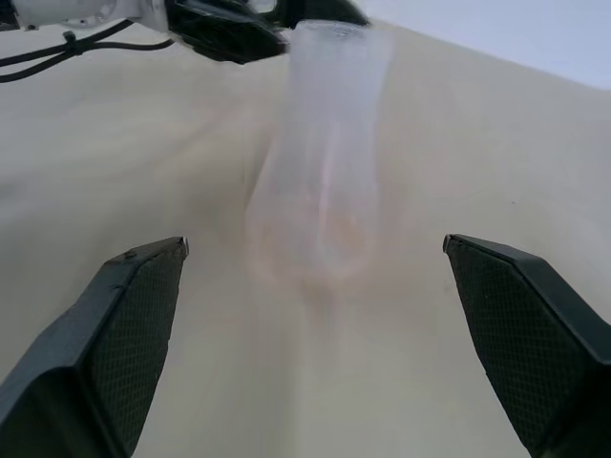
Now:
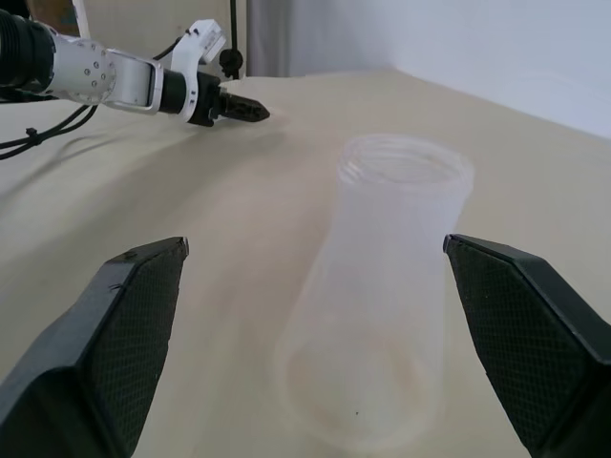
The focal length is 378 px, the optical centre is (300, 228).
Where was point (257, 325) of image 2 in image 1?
[224, 221]
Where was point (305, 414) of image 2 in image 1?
[273, 278]
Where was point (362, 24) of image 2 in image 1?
out of view
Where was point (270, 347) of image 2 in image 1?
[238, 236]
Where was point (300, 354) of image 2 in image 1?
[263, 238]
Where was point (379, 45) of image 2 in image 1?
out of view
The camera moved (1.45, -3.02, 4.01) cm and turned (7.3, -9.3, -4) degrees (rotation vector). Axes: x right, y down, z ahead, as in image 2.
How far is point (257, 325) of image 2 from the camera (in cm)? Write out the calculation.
Match in image 1: (224, 221)
Lens distortion: small
With the camera's turn undone = (224, 221) rotated by (-7.3, 9.3, 4) degrees = (285, 266)
Shift in y = 266 - 325 = -59 px
Pixels from centre = 266 - 228 = 38 px
Depth = (focal length * move down - pixels from centre * move ahead) / shift = (378 * (-3.02) - 38 * 4.01) / (-59) = (-1141.56 - 152.38) / (-59) = -1293.94 / (-59) = 21.9 cm
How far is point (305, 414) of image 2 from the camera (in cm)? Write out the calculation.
Match in image 1: (273, 278)
Lens distortion: small
With the camera's turn undone = (273, 278) rotated by (-7.3, 9.3, 4) degrees = (329, 328)
Shift in y = 328 - 414 = -86 px
Pixels from centre = 328 - 228 = 100 px
Depth = (focal length * move down - pixels from centre * move ahead) / shift = (378 * (-3.02) - 100 * 4.01) / (-86) = (-1141.56 - 401) / (-86) = -1542.56 / (-86) = 17.9 cm
